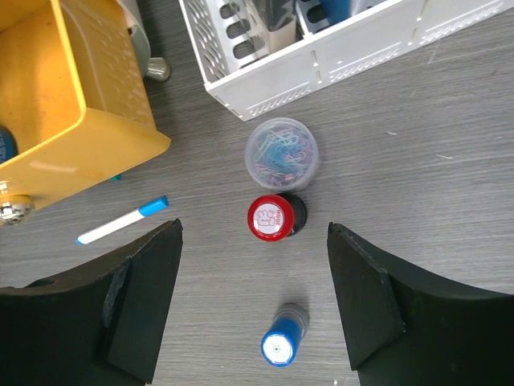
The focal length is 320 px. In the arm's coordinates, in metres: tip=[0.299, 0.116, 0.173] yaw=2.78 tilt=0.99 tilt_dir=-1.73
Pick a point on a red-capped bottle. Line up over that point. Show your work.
Red-capped bottle: at (277, 216)
Where the gripper would land: (289, 227)
Offset right in the image ≈ -0.008 m
Offset up in the image ≈ 0.008 m
Image right, in the arm's axes = (cos(yaw), sin(yaw)) = (cos(2.78), sin(2.78)) = (-0.935, 0.354)
Image up, in the arm's axes = (-sin(yaw), cos(yaw)) = (-0.354, -0.935)
Move = offset right × image right + offset up × image up = -0.008 × (-0.935, 0.354) + 0.008 × (-0.354, -0.935) = (0.005, -0.010) m
Target = tip + move = (0.299, 0.116) + (0.005, -0.010) = (0.304, 0.106) m
Length of the move = √(0.005² + (-0.010)²) = 0.011 m
Lined up before the move (within 0.02 m)? 0.011 < 0.02, so yes
